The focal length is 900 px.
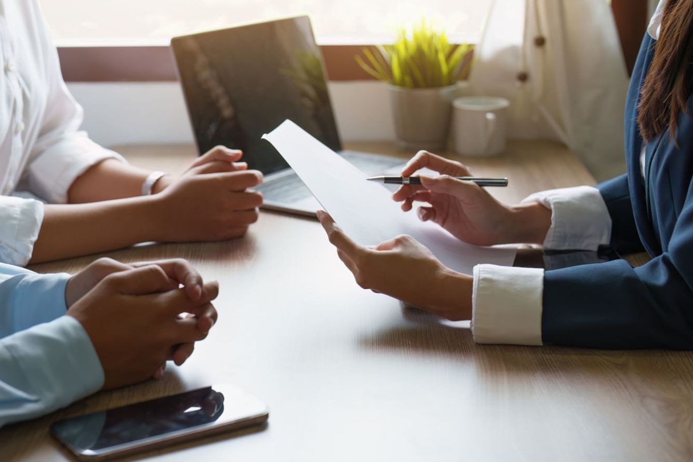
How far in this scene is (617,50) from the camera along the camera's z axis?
187 centimetres

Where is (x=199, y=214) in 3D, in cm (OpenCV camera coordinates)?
(-21, -2, 128)

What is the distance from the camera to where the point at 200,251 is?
126 centimetres

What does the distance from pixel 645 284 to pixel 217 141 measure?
852 millimetres

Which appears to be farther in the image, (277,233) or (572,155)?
(572,155)

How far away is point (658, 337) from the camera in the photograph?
3.02ft

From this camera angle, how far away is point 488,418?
79 centimetres

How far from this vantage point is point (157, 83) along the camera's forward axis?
1970 millimetres

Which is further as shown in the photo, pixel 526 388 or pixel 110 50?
pixel 110 50

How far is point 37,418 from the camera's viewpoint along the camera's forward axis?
78cm

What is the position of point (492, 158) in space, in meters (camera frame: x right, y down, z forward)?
(0.28, -0.14, 1.78)

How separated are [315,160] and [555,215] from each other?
34 cm

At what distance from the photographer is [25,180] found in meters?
1.60

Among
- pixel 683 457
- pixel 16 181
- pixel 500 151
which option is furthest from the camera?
pixel 500 151

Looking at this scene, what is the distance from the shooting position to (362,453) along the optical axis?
736 millimetres

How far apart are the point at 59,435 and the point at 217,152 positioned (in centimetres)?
72

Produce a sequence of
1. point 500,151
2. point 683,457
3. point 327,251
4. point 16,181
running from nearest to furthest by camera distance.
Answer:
point 683,457 → point 327,251 → point 16,181 → point 500,151

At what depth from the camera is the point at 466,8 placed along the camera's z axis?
2.09m

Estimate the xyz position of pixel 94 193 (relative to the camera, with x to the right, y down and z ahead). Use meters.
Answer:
(-0.43, -0.06, 1.52)

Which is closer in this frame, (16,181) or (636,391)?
(636,391)

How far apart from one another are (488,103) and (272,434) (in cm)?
121

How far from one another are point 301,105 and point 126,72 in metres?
0.49

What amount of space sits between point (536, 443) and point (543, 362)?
0.53 feet
